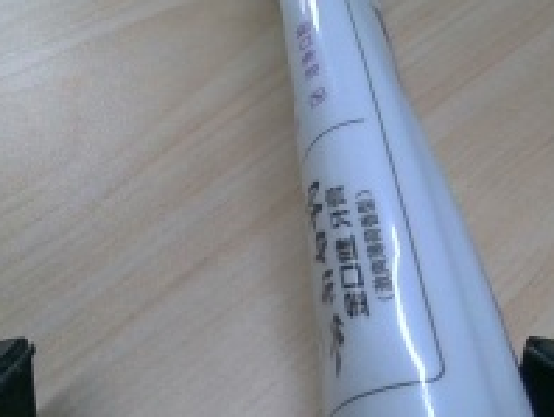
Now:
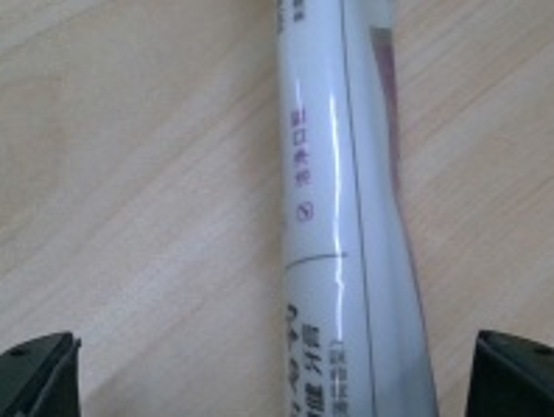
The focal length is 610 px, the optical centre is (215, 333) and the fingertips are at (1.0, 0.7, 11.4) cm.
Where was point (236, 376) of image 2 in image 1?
[258, 313]
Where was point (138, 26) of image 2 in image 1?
[154, 41]
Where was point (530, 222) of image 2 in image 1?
[546, 169]
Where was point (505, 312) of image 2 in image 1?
[539, 244]
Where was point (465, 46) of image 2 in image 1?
[454, 43]
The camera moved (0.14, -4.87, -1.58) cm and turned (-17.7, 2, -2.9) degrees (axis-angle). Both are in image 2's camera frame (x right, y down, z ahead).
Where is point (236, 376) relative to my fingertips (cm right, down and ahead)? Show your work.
Match in image 1: (258, 313)
Lens distortion: small
Corrected for the turn = (258, 313) rotated by (17.7, -2, 2.9) degrees = (244, 118)
Disparity in y = 118 - 376 = -258 px
Pixels from centre = 118 - 333 = -215 px
Depth = (focal length · move down - pixels from centre · move ahead) / disparity = (610 · (-4.87) - (-215) · (-1.58)) / (-258) = (-2970.7 - 339.7) / (-258) = -3310.4 / (-258) = 12.8 cm
Right of the camera = (x - centre x) · depth / focal length = (236 - 215) · 12.8 / 610 = 0.4 cm
Down from the camera = (y - centre y) · depth / focal length = (376 - 333) · 12.8 / 610 = 0.9 cm
From the fingertips = (right, down, depth) - fingertips = (0.4, 0.9, 12.8) - (1.0, 0.7, 11.4) = (-0.6, 0.2, 1.4) cm
Between the fingers? maybe
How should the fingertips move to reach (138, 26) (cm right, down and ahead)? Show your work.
Match in image 1: (154, 41)
Lens distortion: small
Corrected for the turn = (154, 41) rotated by (17.7, -2, 2.9) degrees = (139, -248)
Disparity in y = -248 - 26 = -274 px
Pixels from centre = -248 - 333 = -581 px
Depth = (focal length · move down - pixels from centre · move ahead) / disparity = (610 · (-4.87) - (-581) · (-1.58)) / (-274) = (-2970.7 - 917.98) / (-274) = -3888.68 / (-274) = 14.2 cm
Right of the camera = (x - centre x) · depth / focal length = (138 - 215) · 14.2 / 610 = -1.8 cm
Down from the camera = (y - centre y) · depth / focal length = (26 - 333) · 14.2 / 610 = -7.1 cm
From the fingertips = (right, down, depth) - fingertips = (-1.8, -7.1, 14.2) - (1.0, 0.7, 11.4) = (-2.8, -7.8, 2.8) cm
Between the fingers? no
